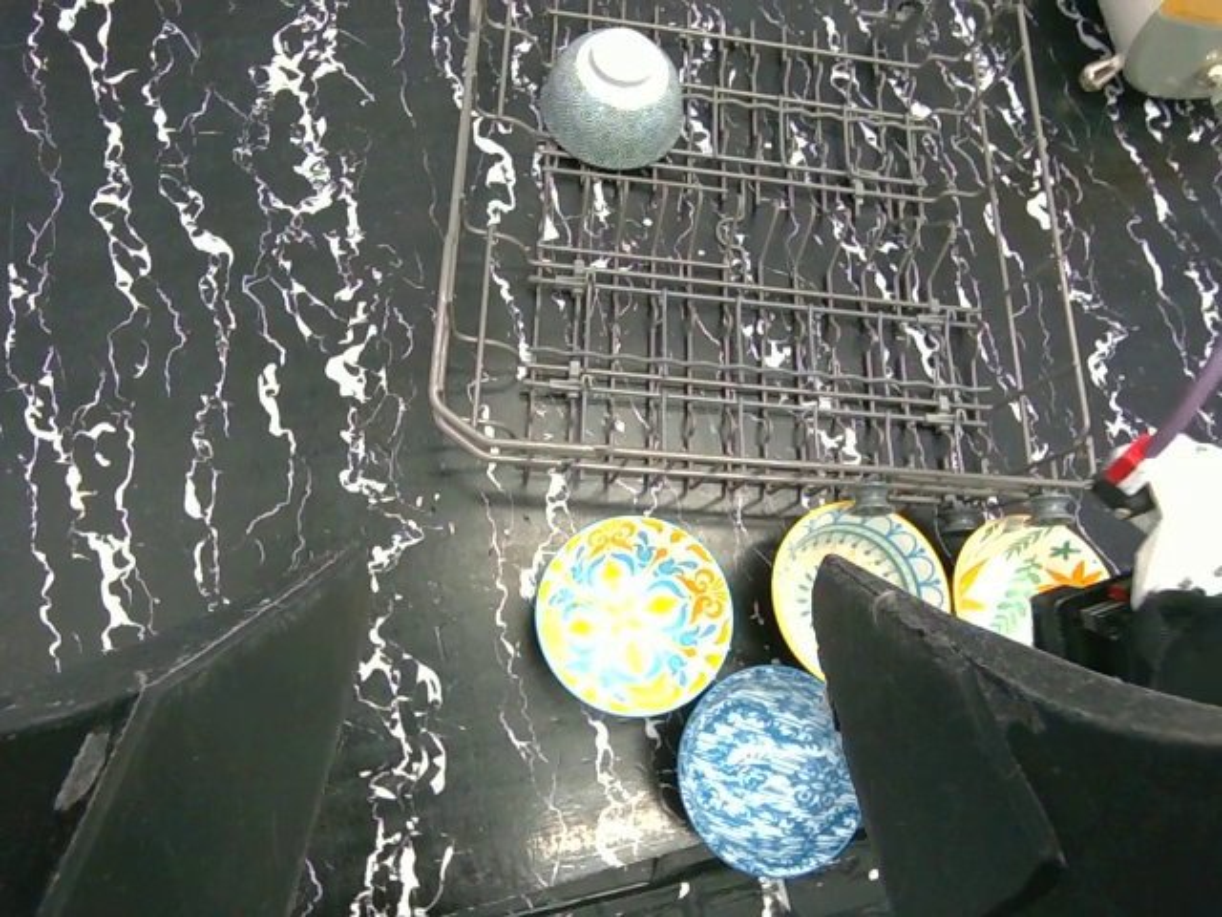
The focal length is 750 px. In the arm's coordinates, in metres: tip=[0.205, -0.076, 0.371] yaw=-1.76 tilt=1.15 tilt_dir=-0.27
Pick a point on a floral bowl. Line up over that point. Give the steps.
Floral bowl: pixel (634, 612)
Spot straight below the gripper: (502, 639)
Error right in the image ≈ 0.086 m
Error up in the image ≈ 0.019 m
Image right, in the arm's axes = (cos(yaw), sin(yaw)) = (cos(-1.76), sin(-1.76)) = (-0.188, -0.982)
Image up, in the arm's axes = (-sin(yaw), cos(yaw)) = (0.982, -0.188)
Move = error right · image right + error up · image up = 0.086 · (-0.188, -0.982) + 0.019 · (0.982, -0.188) = (0.002, -0.088) m
New position = tip + move = (0.205, -0.076) + (0.002, -0.088) = (0.207, -0.164) m
Distance to move = √(0.002² + (-0.088)²) = 0.088 m
Lined up already (within 0.02 m)? 0.088 ≥ 0.02, so no
